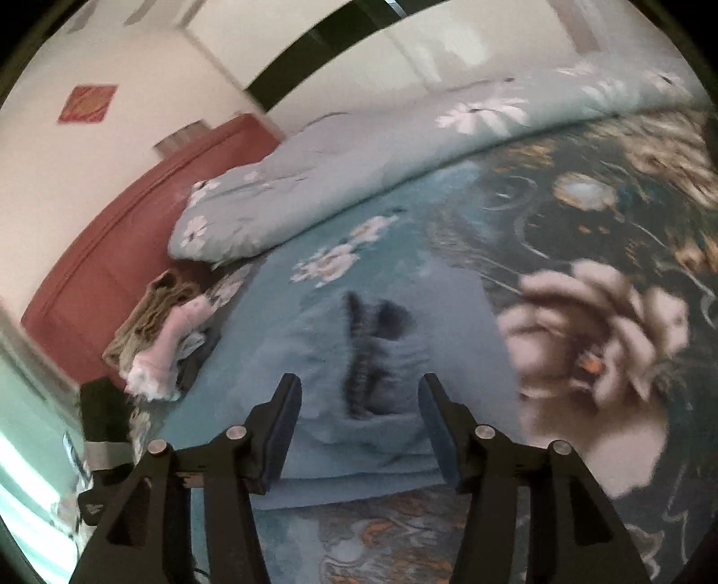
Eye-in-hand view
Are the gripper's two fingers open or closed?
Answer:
Open
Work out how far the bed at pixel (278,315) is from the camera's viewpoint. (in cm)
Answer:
44.0 cm or so.
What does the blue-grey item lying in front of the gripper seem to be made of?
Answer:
Soft fabric
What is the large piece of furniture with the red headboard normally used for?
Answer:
Sleeping or resting
